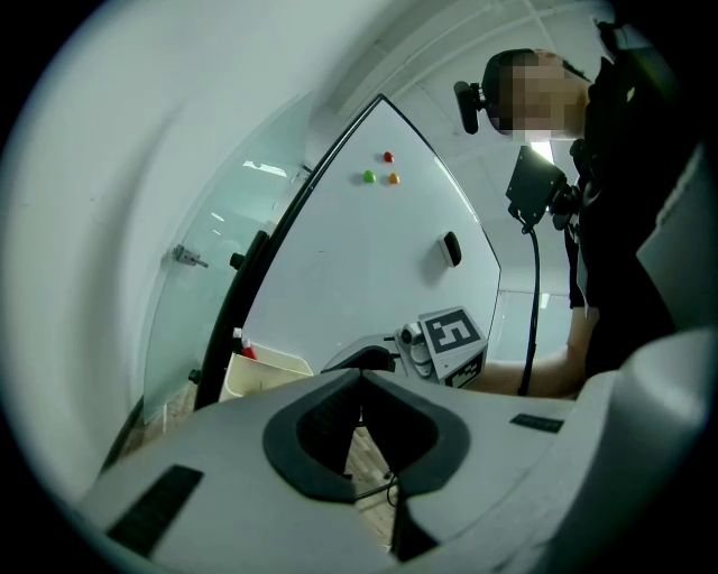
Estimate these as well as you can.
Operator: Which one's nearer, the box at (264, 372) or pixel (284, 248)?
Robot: The box at (264, 372).
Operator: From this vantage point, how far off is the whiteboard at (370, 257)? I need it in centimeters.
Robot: 35.0 cm.
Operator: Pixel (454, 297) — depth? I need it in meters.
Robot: 0.561 m.
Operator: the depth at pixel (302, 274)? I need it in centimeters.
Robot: 27.6 cm.
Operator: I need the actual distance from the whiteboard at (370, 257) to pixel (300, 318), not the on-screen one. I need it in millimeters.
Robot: 186 mm.
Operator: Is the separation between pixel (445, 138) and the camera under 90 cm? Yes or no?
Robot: No.
